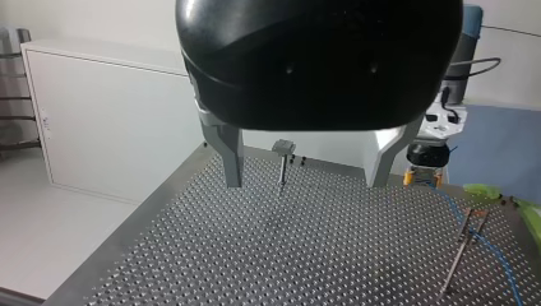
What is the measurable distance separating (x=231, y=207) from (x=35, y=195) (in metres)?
1.552

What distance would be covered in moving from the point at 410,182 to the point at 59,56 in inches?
59.97

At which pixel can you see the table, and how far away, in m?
[255, 249], 0.704 m

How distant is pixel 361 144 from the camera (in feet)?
4.866

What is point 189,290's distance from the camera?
1.990 ft

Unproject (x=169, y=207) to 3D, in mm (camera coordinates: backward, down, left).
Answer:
(-789, 86, 215)

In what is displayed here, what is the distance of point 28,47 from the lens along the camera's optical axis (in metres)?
1.631

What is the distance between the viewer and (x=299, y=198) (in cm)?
87.2

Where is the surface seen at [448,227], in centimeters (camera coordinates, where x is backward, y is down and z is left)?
(-82.9, 13.3, -37.0)

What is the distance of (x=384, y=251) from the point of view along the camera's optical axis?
0.737m

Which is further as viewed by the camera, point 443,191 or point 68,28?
point 68,28

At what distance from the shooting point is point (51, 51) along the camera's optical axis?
1612 millimetres

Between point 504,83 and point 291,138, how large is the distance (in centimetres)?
83.4

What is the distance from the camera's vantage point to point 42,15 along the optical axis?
70.97 inches

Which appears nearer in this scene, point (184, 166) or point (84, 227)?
point (184, 166)

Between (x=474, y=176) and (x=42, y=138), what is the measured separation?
182.8 centimetres

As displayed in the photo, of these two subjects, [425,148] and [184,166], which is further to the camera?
[184,166]

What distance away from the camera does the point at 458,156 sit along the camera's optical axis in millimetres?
1154
